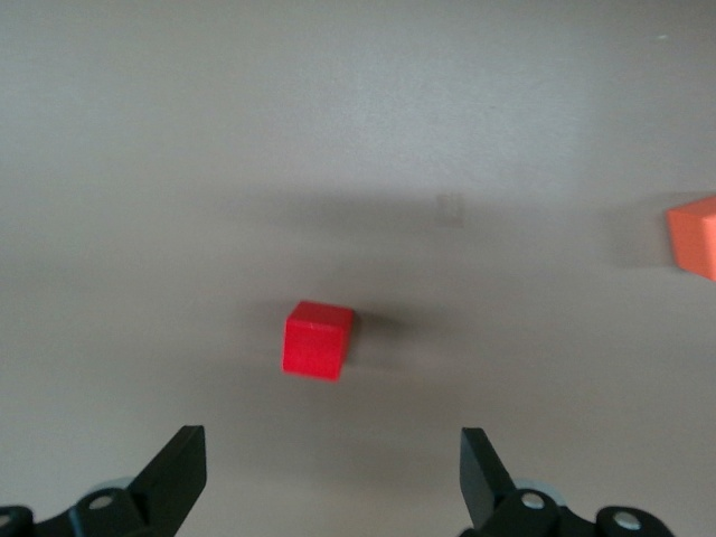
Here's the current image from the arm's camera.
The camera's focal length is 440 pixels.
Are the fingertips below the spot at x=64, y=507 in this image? No.
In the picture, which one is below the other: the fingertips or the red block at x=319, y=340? The fingertips.
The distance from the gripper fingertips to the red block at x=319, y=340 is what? 190 millimetres.
